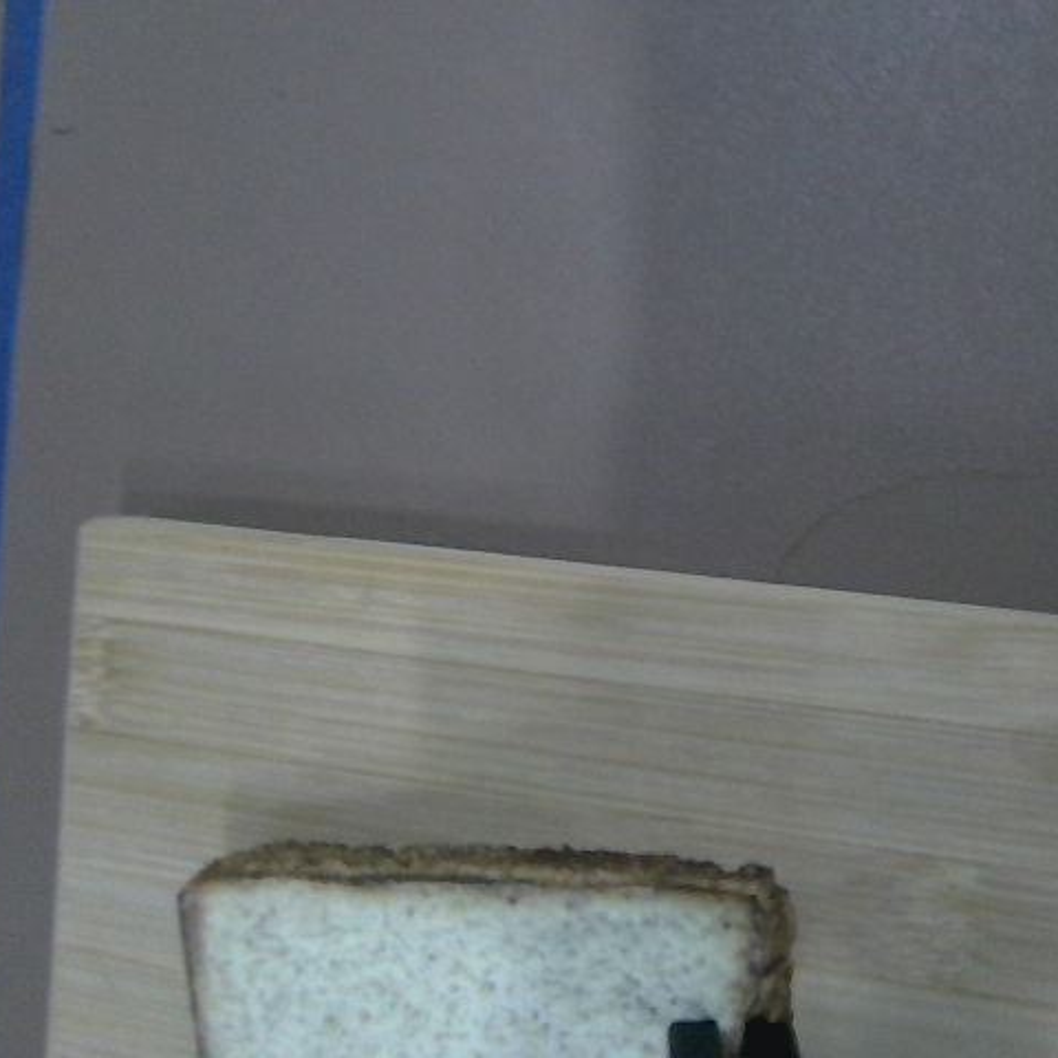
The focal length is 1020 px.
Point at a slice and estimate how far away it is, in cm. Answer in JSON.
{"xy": [470, 973], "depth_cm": 16.5}
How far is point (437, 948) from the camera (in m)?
0.166
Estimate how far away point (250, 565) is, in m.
0.196
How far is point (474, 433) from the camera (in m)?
0.206
